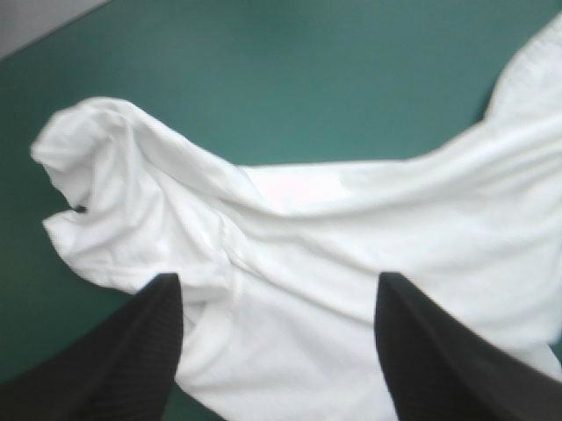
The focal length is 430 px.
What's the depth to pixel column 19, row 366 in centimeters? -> 34.0 cm
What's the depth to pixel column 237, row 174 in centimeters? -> 35.3 cm
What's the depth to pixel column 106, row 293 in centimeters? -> 35.1 cm
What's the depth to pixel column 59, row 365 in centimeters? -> 7.4 cm
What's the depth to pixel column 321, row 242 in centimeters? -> 34.7 cm
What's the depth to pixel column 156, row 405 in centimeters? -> 9.9 cm
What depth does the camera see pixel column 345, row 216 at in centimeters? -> 35.2 cm
